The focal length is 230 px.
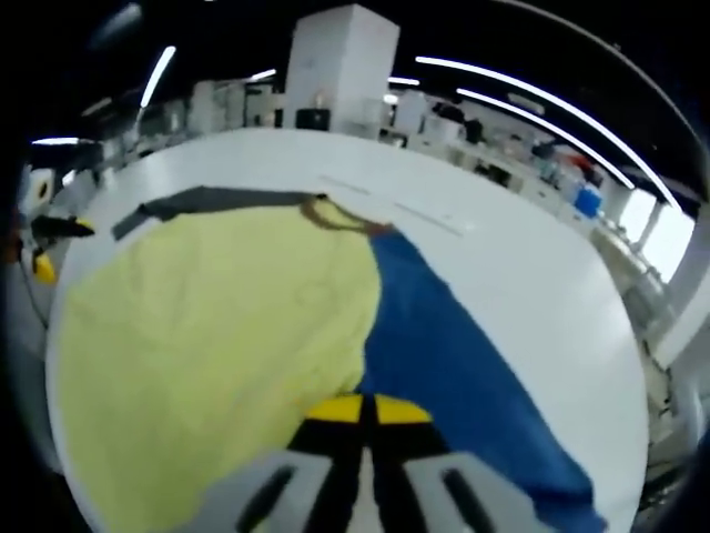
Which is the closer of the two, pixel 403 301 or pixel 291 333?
pixel 291 333

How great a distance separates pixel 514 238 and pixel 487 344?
0.951ft

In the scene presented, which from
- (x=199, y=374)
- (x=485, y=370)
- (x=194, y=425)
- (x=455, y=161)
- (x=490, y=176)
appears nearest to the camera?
(x=194, y=425)

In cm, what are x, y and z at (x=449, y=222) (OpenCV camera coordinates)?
(13.7, -10.4, 34.1)

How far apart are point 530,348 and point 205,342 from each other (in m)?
0.281

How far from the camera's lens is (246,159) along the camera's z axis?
515 millimetres

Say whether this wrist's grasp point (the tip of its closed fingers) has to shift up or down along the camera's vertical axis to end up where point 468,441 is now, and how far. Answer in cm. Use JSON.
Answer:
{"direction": "down", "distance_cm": 4.1}

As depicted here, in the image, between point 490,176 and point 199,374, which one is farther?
point 490,176

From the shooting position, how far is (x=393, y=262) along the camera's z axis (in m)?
0.230

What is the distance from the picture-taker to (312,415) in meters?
0.087

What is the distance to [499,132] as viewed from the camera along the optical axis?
419.7 cm

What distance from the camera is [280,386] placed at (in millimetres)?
128

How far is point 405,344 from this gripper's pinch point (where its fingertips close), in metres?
0.041

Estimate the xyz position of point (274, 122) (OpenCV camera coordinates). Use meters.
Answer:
(-1.324, -2.479, 2.644)

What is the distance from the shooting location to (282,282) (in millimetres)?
191

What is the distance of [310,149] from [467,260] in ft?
2.054

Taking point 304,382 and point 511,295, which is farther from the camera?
point 511,295

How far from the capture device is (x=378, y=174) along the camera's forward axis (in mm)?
480

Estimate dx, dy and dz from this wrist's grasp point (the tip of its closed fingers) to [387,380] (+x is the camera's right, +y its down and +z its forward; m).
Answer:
(0.004, 0.003, 0.011)

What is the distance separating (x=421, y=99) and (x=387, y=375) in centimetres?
249.6

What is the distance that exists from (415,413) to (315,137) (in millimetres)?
1090

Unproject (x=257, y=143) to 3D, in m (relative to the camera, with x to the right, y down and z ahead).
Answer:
(-0.409, -0.563, 0.710)

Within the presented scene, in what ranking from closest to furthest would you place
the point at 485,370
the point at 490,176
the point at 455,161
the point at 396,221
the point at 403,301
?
the point at 485,370, the point at 403,301, the point at 396,221, the point at 455,161, the point at 490,176

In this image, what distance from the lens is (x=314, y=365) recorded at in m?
0.141

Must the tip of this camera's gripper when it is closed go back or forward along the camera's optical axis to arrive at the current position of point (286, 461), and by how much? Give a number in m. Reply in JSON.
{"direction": "back", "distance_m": 0.072}

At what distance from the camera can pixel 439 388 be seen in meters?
0.141

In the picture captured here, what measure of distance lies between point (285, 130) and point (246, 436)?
1424mm
